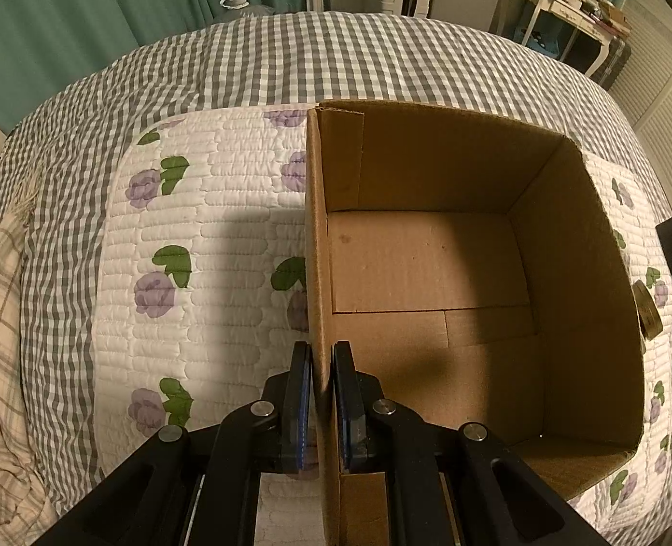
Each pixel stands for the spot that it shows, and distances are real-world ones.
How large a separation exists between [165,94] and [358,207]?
0.854ft

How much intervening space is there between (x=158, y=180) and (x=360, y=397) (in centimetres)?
24.6

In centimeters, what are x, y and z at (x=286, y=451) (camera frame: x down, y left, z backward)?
(4.5, 1.2, -6.5)

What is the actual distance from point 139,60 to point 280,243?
0.362 meters

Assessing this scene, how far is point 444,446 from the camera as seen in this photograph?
67mm

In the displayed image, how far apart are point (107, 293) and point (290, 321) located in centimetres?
16.5

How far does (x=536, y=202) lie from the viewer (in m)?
0.189

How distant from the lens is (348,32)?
276 millimetres

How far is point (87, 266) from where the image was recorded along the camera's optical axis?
0.205 meters

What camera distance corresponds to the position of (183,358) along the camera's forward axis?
7.29 inches

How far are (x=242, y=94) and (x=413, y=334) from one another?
26.6 cm

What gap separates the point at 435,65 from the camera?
0.885ft

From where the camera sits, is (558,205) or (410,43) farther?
(410,43)

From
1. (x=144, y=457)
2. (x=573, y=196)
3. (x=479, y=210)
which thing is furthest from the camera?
(x=479, y=210)

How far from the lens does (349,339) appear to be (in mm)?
188

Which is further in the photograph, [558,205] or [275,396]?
[558,205]

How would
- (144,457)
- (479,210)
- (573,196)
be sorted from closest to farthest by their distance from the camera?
(144,457) → (573,196) → (479,210)

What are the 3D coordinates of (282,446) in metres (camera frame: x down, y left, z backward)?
(0.044, 0.013, -0.066)

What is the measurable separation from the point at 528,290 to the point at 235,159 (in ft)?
0.863

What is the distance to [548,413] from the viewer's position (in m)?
0.171

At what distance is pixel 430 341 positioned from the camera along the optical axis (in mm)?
189

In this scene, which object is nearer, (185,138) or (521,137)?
(521,137)

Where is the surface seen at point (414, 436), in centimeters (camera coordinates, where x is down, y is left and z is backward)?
(4.2, -2.0, -6.7)
